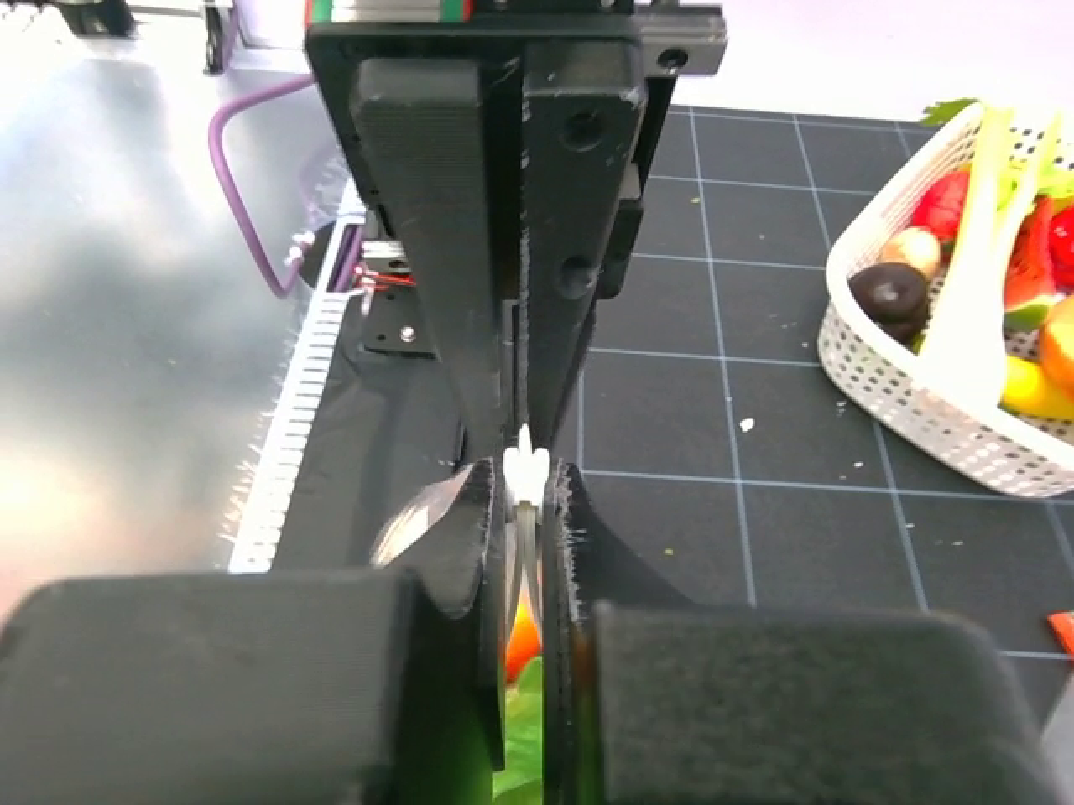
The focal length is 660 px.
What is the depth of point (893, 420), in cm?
45.3
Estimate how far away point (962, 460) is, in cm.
43.3
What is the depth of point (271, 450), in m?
0.438
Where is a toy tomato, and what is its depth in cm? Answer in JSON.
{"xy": [937, 213], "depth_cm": 52.3}
